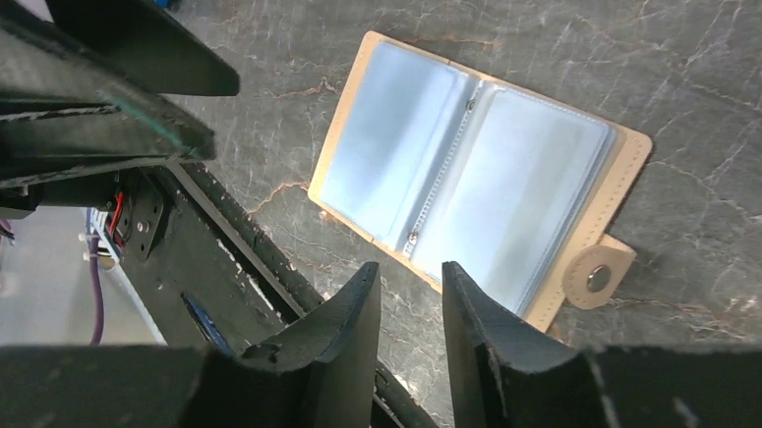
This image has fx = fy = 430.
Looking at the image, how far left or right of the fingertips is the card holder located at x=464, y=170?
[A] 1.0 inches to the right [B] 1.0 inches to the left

[A]

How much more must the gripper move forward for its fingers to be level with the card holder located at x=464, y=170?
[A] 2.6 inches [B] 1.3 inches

[A]

